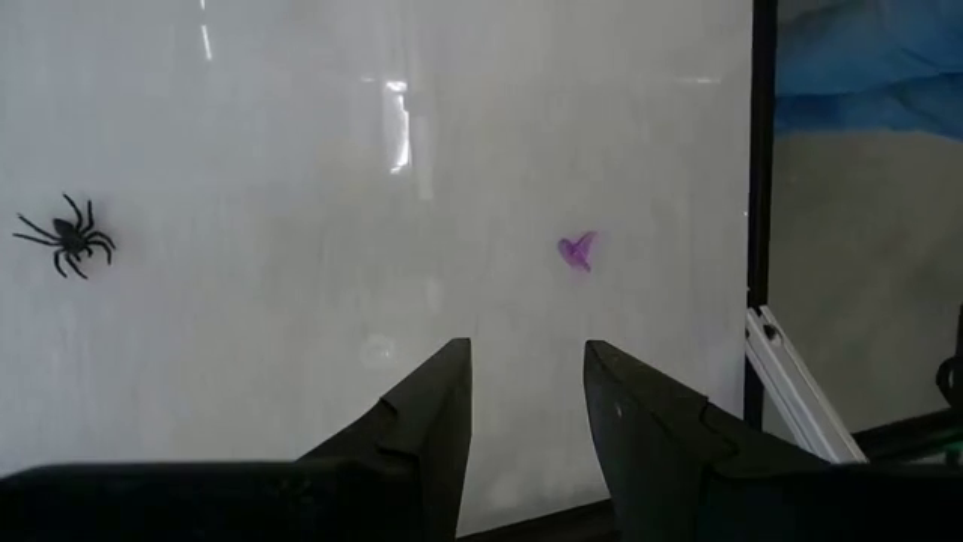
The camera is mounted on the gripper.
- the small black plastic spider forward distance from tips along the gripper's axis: 0.100 m
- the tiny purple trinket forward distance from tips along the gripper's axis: 0.161 m
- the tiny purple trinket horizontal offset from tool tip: 0.038 m to the right
